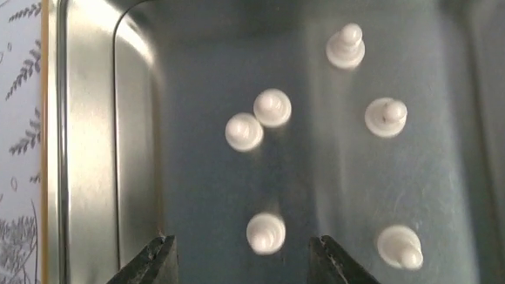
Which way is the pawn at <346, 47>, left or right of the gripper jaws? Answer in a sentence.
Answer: To grasp the pawn at <346, 47>, the jaws have to slide right.
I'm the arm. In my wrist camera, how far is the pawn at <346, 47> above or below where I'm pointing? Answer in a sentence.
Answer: The gripper's vertical error to the pawn at <346, 47>, expressed in its own frame, is 3.4 centimetres up.
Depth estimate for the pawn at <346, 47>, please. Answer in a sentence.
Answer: The photo places the pawn at <346, 47> at a depth of 15.2 centimetres.
